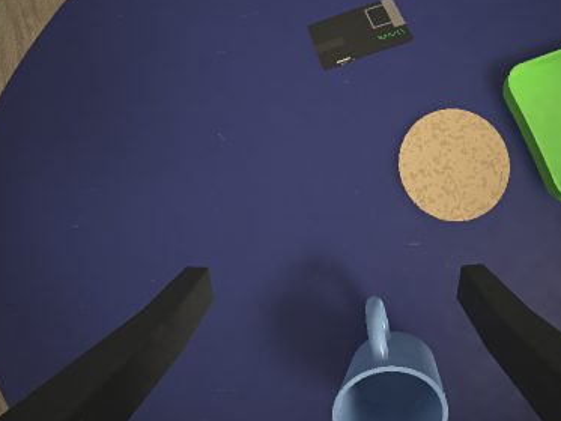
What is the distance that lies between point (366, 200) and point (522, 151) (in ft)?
0.447

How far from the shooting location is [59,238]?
38.4cm

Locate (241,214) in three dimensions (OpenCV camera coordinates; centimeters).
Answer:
(-3.4, 0.3, 30.4)

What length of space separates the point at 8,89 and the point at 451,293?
727 mm

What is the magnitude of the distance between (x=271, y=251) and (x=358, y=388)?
0.134m

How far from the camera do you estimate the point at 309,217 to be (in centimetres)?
28.4

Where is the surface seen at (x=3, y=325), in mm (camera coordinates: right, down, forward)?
(-448, 188, 427)

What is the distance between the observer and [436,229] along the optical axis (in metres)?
0.250

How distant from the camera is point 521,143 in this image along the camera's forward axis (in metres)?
0.232

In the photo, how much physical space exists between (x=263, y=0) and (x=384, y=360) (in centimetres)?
34.1

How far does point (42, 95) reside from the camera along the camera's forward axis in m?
0.432

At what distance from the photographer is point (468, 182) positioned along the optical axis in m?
0.241

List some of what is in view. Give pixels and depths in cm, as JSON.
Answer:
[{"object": "coaster", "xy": [453, 164], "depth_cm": 24.6}, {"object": "mug", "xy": [390, 399], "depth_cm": 24.5}, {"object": "card", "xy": [358, 33], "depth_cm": 28.3}]

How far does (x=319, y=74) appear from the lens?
0.959 ft

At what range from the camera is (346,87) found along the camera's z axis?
283 mm
